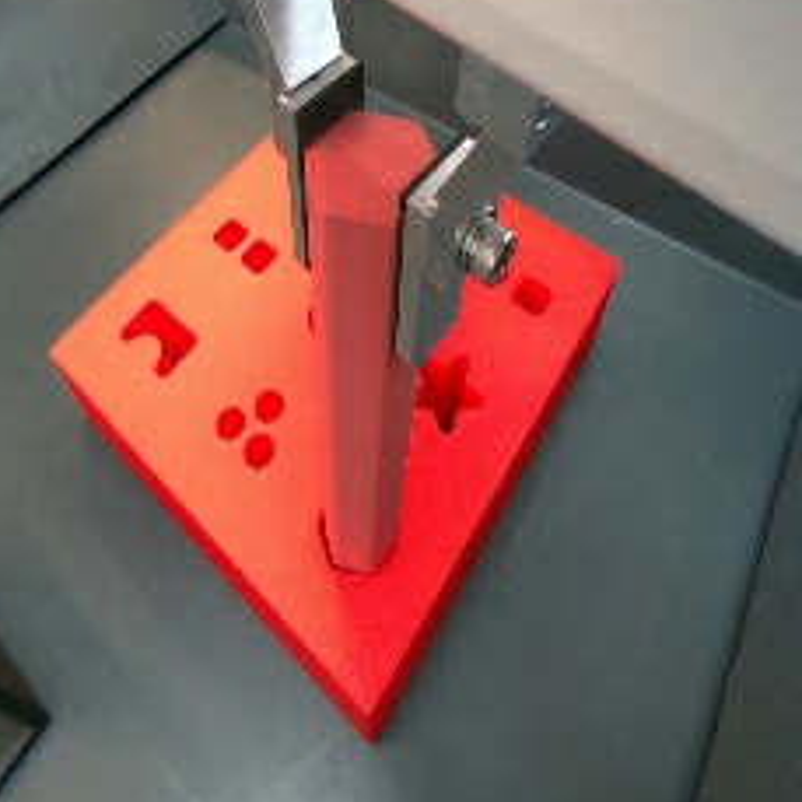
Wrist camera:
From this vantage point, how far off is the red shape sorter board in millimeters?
roughly 293 mm
